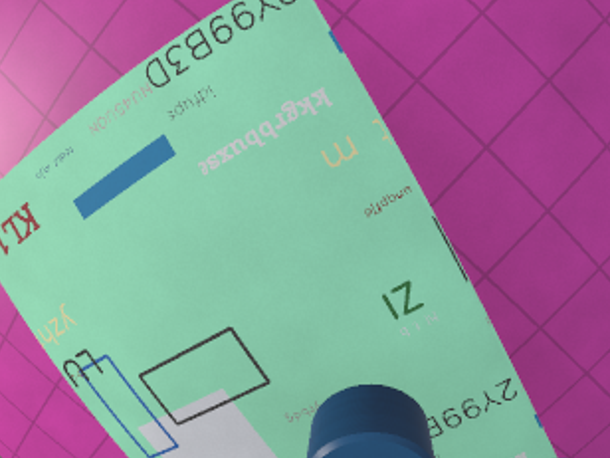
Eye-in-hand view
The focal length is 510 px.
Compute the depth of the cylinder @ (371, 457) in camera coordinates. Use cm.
Roughly 11.9 cm from the viewpoint.
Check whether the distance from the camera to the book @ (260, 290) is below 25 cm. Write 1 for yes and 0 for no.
1
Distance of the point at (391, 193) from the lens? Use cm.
Looks like 12.8 cm.
